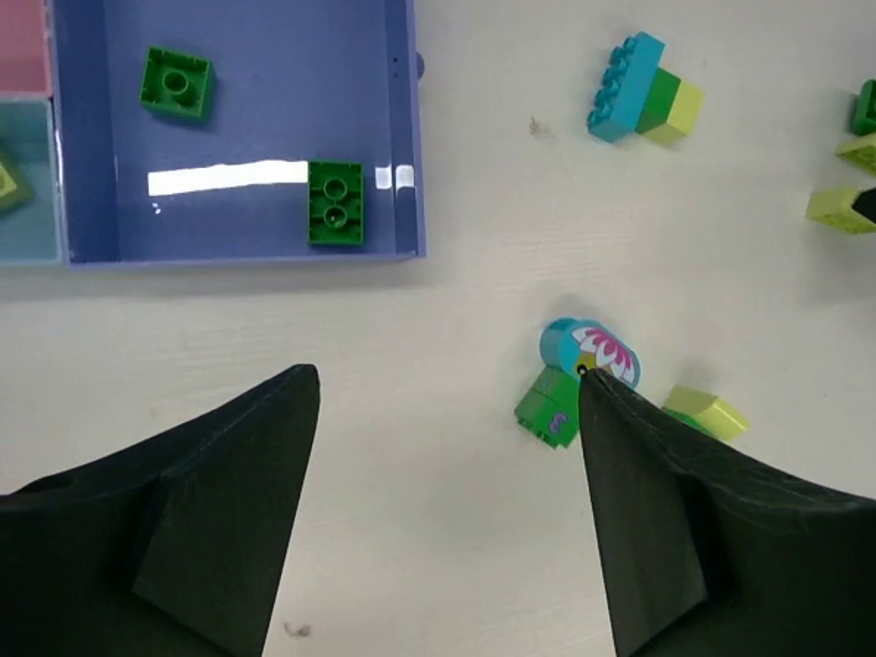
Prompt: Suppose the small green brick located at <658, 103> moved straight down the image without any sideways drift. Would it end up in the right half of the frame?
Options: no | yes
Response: yes

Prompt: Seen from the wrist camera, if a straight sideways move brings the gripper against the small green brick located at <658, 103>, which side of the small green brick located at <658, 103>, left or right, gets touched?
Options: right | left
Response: left

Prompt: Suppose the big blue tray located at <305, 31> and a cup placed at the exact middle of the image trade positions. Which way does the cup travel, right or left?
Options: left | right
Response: left

